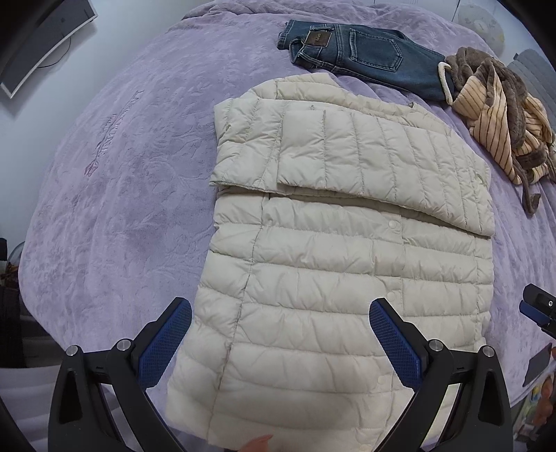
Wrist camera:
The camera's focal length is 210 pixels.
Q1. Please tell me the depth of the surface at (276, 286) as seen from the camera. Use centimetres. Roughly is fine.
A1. Depth: 22 centimetres.

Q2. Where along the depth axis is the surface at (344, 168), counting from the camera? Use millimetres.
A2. I'd say 230 millimetres.

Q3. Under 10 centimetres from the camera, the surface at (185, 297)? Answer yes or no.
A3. no

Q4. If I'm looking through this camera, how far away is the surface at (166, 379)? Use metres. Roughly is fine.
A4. Roughly 0.20 metres.

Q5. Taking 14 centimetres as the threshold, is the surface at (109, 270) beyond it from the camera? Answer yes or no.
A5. yes

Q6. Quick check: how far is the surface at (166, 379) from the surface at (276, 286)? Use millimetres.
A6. I'd say 192 millimetres.

